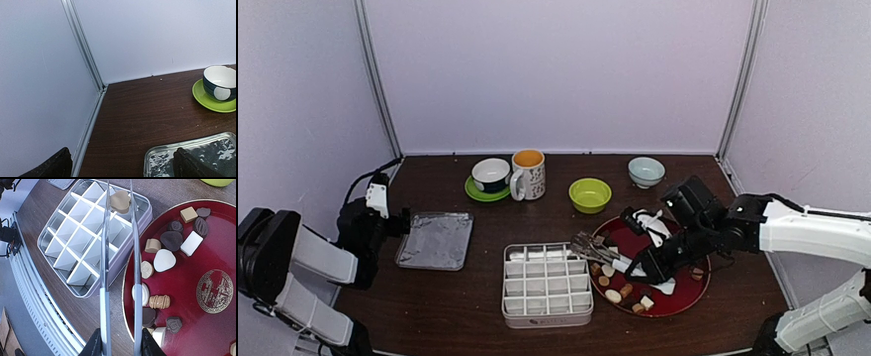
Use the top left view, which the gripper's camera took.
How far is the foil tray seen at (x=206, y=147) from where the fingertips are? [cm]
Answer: 19.0 centimeters
